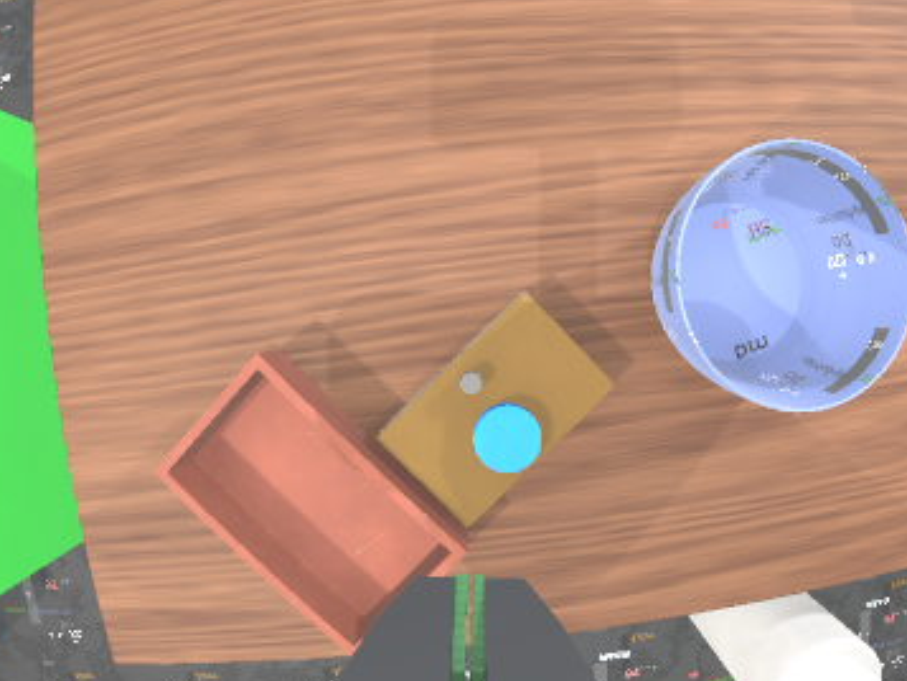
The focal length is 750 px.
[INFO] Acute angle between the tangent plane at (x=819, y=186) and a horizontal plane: 83°
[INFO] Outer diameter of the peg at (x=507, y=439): 3.6 cm
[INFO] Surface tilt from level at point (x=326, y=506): 0°
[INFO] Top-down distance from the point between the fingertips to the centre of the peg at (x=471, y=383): 1.1 cm
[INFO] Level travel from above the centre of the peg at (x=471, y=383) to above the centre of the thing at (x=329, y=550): 11.5 cm
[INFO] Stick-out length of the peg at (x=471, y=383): 1.4 cm
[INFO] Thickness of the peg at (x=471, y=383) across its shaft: 1.1 cm
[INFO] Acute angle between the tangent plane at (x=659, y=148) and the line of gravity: 90°
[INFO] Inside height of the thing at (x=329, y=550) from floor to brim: 4.2 cm
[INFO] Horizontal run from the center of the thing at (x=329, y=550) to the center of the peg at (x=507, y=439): 11.7 cm
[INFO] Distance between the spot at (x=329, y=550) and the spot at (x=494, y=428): 13.3 cm
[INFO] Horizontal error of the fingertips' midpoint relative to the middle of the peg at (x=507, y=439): 3.0 cm
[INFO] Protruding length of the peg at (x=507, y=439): 1.3 cm
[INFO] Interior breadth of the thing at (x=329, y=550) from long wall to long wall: 8.0 cm
